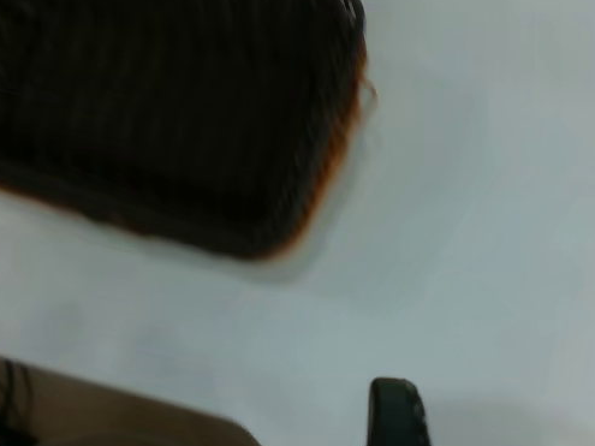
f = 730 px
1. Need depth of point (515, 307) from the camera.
Seen from the camera, point (515, 307) lies at a depth of 0.551 m.
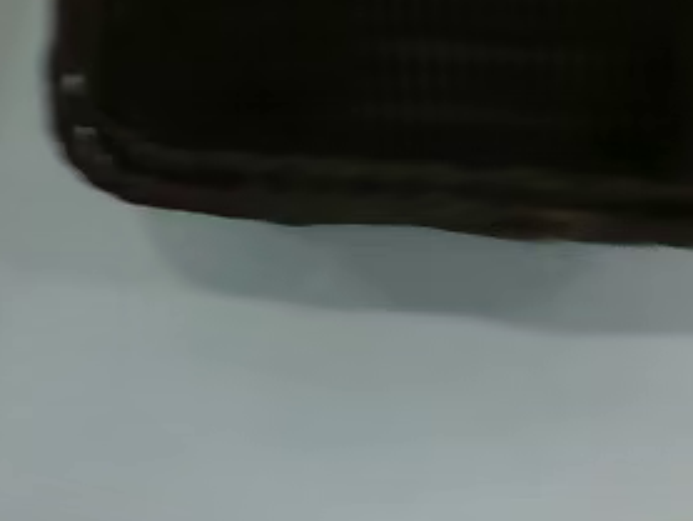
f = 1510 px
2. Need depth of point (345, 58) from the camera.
Seen from the camera, point (345, 58) lies at a depth of 0.476 m.
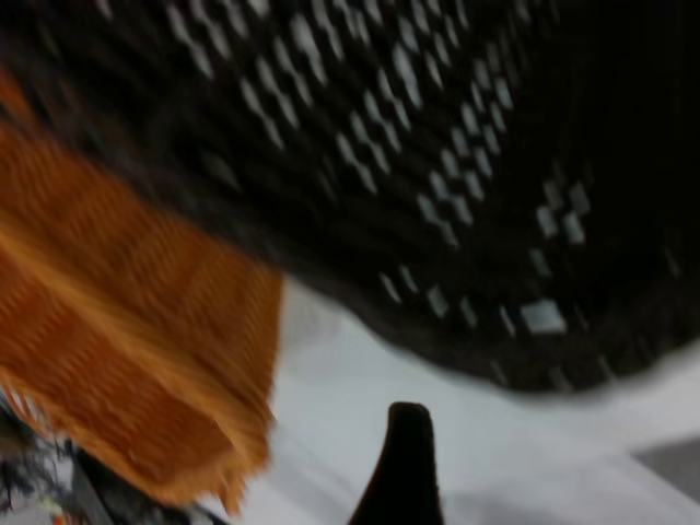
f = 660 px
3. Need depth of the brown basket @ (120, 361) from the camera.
Seen from the camera, the brown basket @ (120, 361) lies at a depth of 0.365 m.
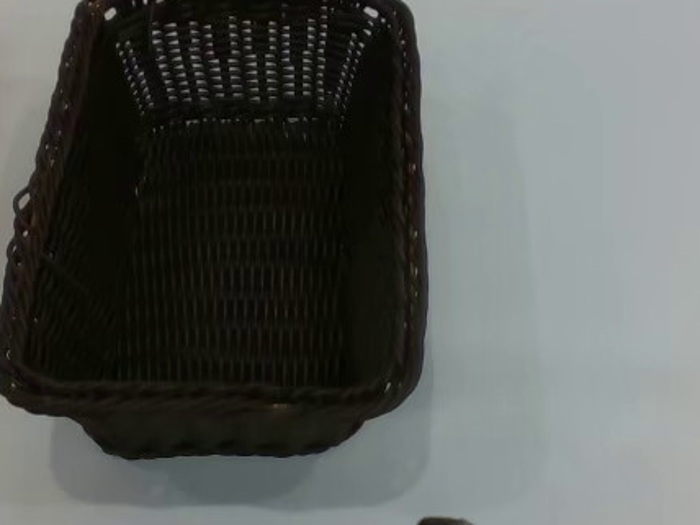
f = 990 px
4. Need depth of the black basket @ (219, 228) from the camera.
Seen from the camera, the black basket @ (219, 228) lies at a depth of 0.587 m.
